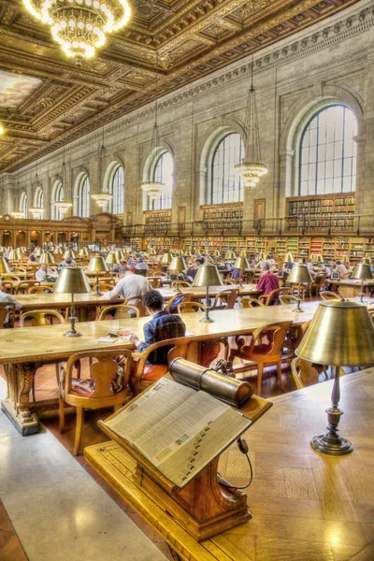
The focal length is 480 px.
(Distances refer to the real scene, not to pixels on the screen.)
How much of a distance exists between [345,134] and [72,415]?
1508 centimetres

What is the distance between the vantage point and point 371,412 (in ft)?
7.48

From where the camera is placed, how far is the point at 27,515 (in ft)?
8.71

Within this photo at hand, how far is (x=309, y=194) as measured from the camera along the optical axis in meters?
17.6

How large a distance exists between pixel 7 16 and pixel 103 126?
14.5 m

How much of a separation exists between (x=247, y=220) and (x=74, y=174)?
57.7 ft

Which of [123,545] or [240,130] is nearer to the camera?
[123,545]

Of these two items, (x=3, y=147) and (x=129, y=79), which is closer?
(x=129, y=79)

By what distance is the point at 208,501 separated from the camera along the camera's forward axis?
4.21 ft

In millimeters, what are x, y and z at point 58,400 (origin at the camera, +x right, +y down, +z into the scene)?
(-1116, 1043, 4133)

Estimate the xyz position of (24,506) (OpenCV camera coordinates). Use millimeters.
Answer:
(-934, 1300, 2740)

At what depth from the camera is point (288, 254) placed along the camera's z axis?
12820mm

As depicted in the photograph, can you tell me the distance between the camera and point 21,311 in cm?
687

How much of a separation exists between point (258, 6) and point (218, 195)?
9230 millimetres

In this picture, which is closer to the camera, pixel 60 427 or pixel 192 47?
pixel 60 427

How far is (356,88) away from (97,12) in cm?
937

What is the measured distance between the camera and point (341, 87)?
1535 centimetres

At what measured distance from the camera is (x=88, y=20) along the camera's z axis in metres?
8.79

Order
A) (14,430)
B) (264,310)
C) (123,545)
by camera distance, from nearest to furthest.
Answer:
1. (123,545)
2. (14,430)
3. (264,310)

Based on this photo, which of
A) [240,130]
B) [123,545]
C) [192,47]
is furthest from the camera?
[240,130]

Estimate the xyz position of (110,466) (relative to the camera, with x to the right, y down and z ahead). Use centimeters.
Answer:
(-26, 63, 162)

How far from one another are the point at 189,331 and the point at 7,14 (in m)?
12.6

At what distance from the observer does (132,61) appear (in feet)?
54.0
